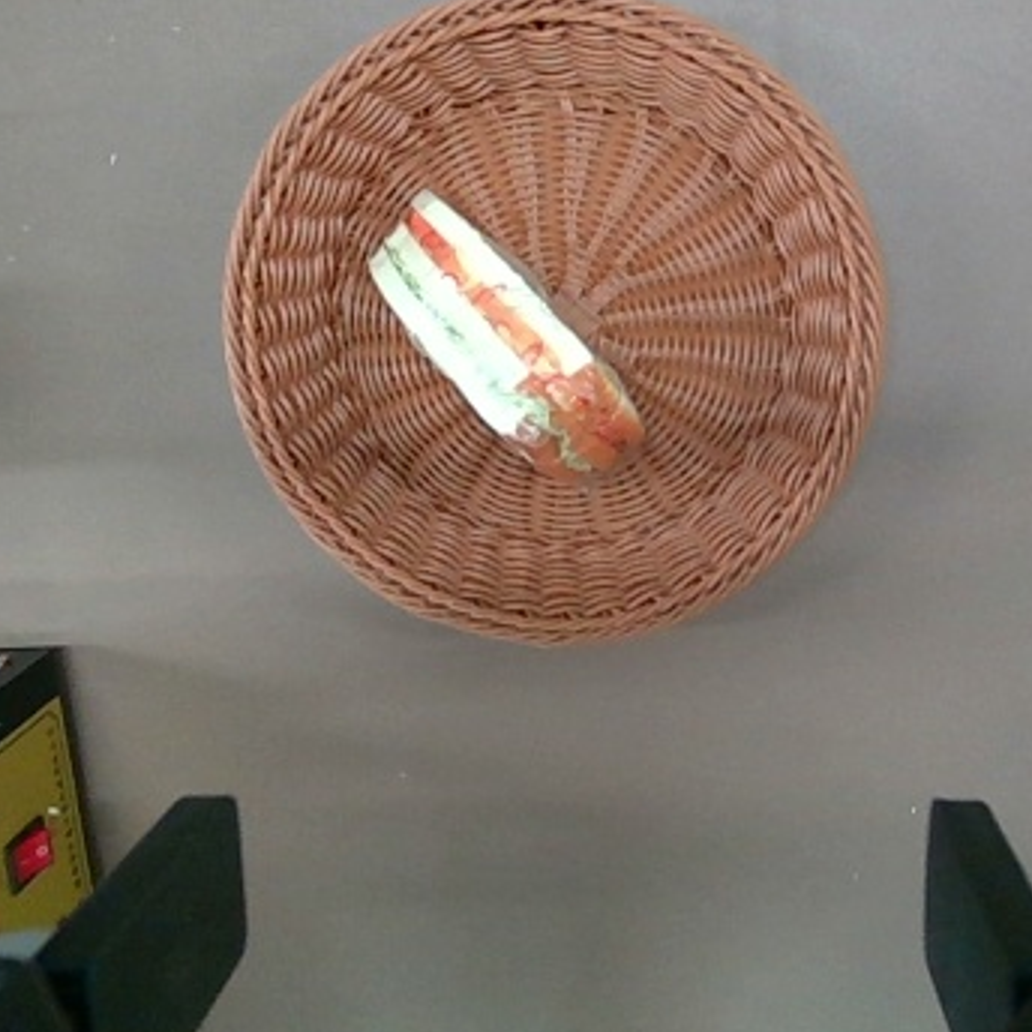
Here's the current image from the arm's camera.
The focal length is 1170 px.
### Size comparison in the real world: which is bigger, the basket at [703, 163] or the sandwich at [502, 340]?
the basket

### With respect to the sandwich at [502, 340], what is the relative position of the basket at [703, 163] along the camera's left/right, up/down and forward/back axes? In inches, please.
right 3.2 inches, up 3.5 inches, forward 3.1 inches

